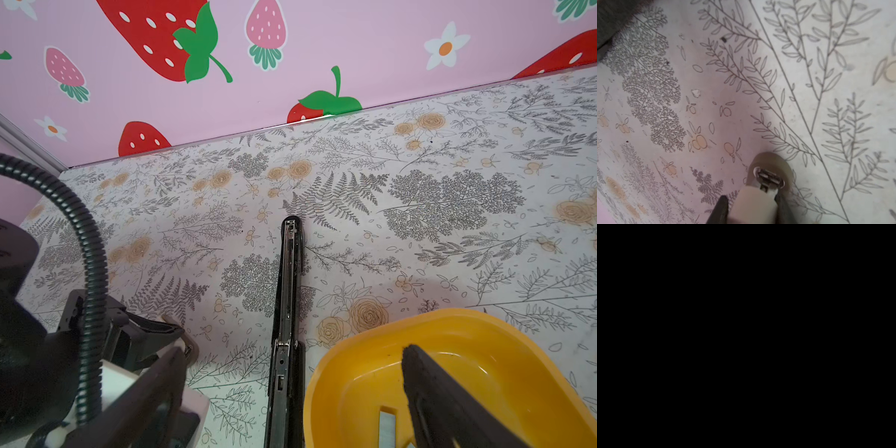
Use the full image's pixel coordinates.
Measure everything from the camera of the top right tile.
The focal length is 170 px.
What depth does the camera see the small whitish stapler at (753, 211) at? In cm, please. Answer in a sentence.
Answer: The small whitish stapler at (753, 211) lies at roughly 7.8 cm from the camera.
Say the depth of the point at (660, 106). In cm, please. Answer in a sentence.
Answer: In this image, the depth of the point at (660, 106) is roughly 13.4 cm.
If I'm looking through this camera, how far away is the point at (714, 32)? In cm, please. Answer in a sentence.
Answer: From the lens, the point at (714, 32) is about 8.8 cm away.
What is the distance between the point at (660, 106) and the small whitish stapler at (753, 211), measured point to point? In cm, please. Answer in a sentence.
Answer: The direct distance between the point at (660, 106) and the small whitish stapler at (753, 211) works out to 10.1 cm.
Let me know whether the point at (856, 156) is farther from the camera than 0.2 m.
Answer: no
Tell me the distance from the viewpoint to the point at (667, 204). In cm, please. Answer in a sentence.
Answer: From the viewpoint of this photo, the point at (667, 204) is 20.4 cm away.
